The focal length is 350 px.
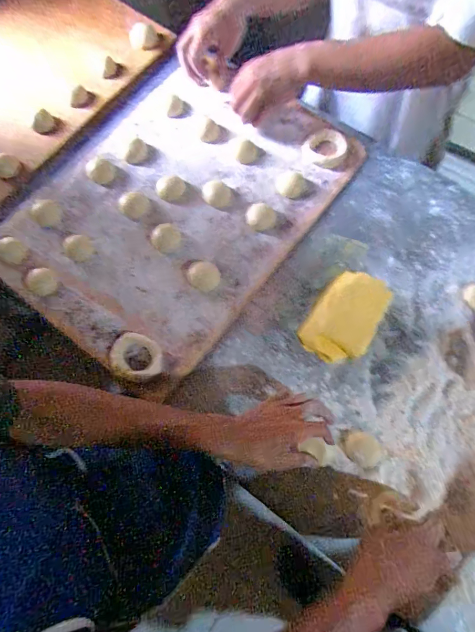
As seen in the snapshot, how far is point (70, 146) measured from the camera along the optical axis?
741mm

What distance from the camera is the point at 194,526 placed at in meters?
0.455

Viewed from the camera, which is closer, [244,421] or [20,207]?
[244,421]

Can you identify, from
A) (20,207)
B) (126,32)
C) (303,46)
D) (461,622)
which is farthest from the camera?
(126,32)

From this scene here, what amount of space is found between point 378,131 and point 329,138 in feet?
0.524

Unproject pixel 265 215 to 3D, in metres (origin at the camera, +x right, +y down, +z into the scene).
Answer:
(0.051, -0.174, 0.619)

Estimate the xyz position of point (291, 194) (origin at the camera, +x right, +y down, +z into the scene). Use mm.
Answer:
(100, -218, 642)

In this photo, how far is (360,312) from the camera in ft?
1.811

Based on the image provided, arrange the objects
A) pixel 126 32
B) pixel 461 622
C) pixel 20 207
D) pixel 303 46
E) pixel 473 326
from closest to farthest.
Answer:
pixel 461 622, pixel 473 326, pixel 303 46, pixel 20 207, pixel 126 32

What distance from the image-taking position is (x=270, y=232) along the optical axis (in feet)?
2.014

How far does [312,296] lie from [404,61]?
430 mm

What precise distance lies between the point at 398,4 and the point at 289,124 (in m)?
0.258

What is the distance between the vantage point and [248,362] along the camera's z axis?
551 mm

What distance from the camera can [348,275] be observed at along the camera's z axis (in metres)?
0.576

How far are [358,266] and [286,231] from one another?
0.136m

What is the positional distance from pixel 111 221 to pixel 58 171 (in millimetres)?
173

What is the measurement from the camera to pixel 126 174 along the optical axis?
706 mm

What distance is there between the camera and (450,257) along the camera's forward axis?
595 mm

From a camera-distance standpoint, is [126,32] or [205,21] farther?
[126,32]

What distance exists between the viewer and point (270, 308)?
1.897 feet

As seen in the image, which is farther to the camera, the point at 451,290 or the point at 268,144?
the point at 268,144

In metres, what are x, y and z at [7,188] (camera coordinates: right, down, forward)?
(-0.450, -0.249, 0.715)

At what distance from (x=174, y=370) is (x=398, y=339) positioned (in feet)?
1.175
